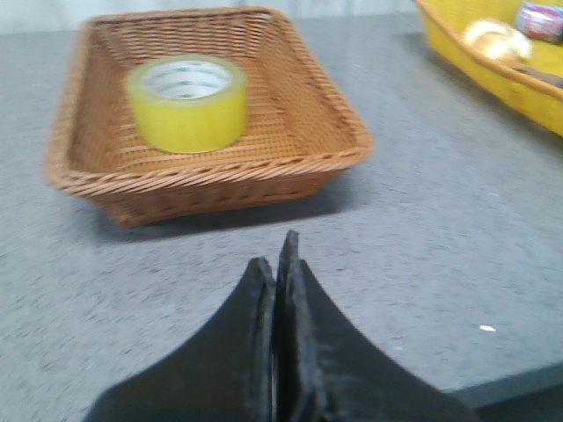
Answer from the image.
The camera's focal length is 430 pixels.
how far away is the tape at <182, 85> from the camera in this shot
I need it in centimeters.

Roughly 45.6 cm.

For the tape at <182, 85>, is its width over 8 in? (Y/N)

N

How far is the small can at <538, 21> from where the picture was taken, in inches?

25.4 in or so.

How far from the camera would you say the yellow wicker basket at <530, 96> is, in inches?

Roughly 17.6 in.

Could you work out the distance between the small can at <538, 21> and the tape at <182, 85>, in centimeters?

My estimate is 54.0 cm.

